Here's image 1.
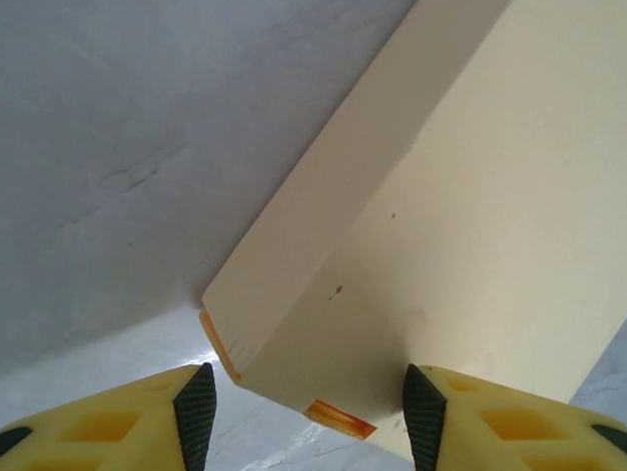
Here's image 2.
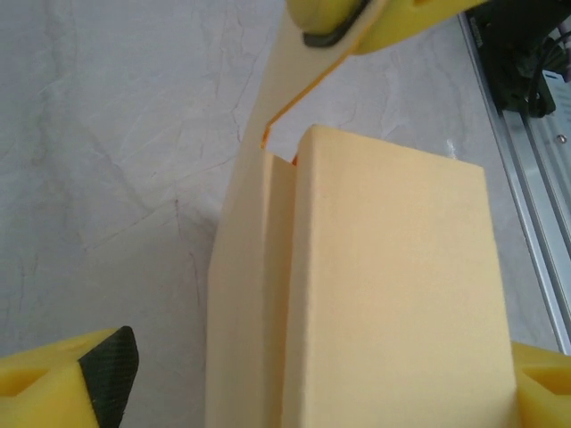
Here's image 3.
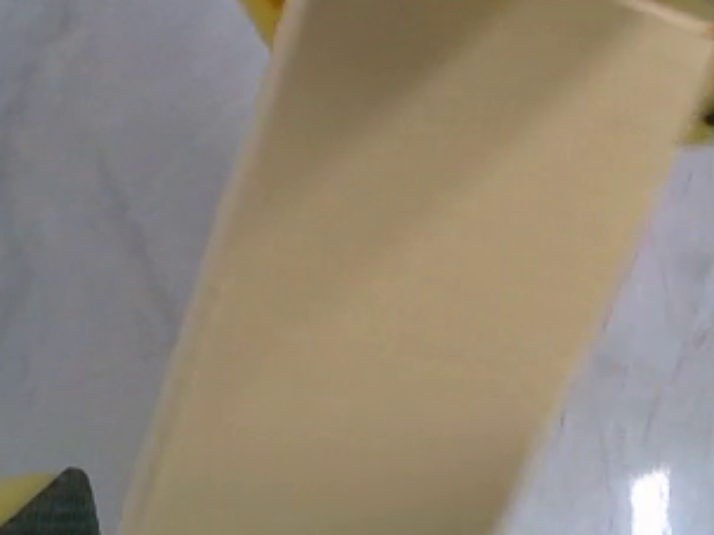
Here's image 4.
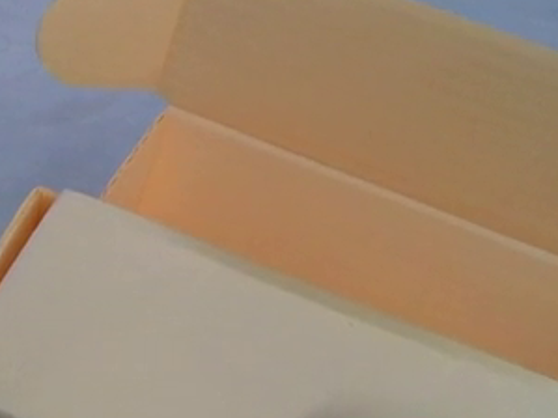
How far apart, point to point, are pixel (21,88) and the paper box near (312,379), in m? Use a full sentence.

The actual distance between pixel (21,88) and the paper box near (312,379) is close to 0.243 m.

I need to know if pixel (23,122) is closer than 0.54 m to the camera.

Yes.

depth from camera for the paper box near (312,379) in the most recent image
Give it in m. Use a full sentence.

Looking through the camera, the paper box near (312,379) in the most recent image is about 0.109 m away.

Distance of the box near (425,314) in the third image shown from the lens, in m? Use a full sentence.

The depth of the box near (425,314) in the third image shown is 0.106 m.

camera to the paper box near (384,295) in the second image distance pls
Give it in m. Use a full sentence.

The depth of the paper box near (384,295) in the second image is 0.058 m.

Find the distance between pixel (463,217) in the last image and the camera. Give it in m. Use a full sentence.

Pixel (463,217) in the last image appears at a camera distance of 0.171 m.

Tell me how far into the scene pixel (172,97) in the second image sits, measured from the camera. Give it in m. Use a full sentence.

Pixel (172,97) in the second image has a depth from the camera of 0.248 m.

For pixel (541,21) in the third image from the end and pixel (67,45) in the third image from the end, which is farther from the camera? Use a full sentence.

Depth comparison of pixel (541,21) in the third image from the end and pixel (67,45) in the third image from the end: the farther is pixel (541,21) in the third image from the end.

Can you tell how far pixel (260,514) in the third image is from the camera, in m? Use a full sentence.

The camera depth at pixel (260,514) in the third image is 0.116 m.

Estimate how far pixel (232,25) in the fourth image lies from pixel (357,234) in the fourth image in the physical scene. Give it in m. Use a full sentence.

In the real scene, pixel (357,234) in the fourth image and pixel (232,25) in the fourth image are separated by 0.057 m, point to point.

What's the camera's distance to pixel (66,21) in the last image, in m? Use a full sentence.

The camera is separated from pixel (66,21) in the last image by 0.142 m.

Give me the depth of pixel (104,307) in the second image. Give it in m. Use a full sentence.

As far as I can tell, pixel (104,307) in the second image is 0.187 m from the camera.

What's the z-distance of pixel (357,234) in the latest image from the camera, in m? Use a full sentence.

The distance between the lens and pixel (357,234) in the latest image is 0.176 m.

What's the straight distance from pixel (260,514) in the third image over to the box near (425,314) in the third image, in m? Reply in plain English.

Straight-line distance, pixel (260,514) in the third image to the box near (425,314) in the third image: 0.033 m.

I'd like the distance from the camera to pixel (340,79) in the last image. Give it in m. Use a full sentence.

Pixel (340,79) in the last image sits 0.158 m from the camera.

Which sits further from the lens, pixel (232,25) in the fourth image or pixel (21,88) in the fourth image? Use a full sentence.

Between pixel (21,88) in the fourth image and pixel (232,25) in the fourth image, the greater distance from the camera belongs to pixel (21,88) in the fourth image.

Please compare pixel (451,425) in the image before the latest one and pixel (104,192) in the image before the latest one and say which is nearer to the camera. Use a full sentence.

Out of pixel (451,425) in the image before the latest one and pixel (104,192) in the image before the latest one, closest to the camera is pixel (451,425) in the image before the latest one.

